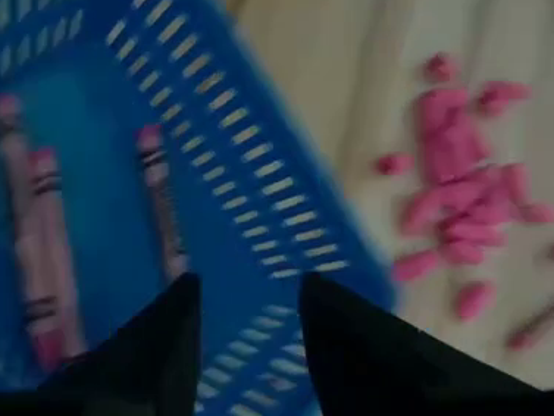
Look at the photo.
> Is the straight-line separation between the magenta crayon seen at x=155, y=166 and the gripper's fingertips more than 16 cm? Reply YES or NO.
NO
> In the picture, would the magenta crayon seen at x=155, y=166 be moved right or left to get to the pink crayon seen at x=41, y=306?
Left
> Which way, up or down in the image, would the blue tray seen at x=80, y=25 have to slide to end up at the pink crayon seen at x=41, y=306?
Down
